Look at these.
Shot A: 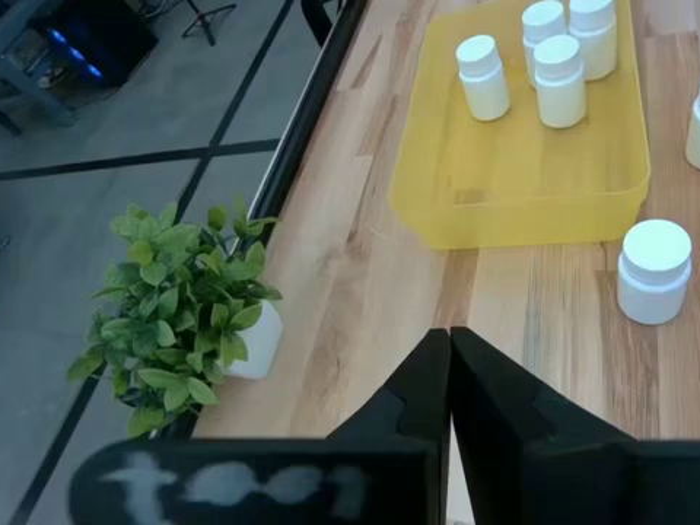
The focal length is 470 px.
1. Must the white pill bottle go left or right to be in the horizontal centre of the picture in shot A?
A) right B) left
B
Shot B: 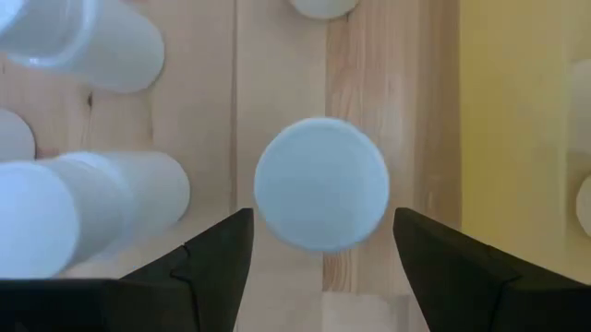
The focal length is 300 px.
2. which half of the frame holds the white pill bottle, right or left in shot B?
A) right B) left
B
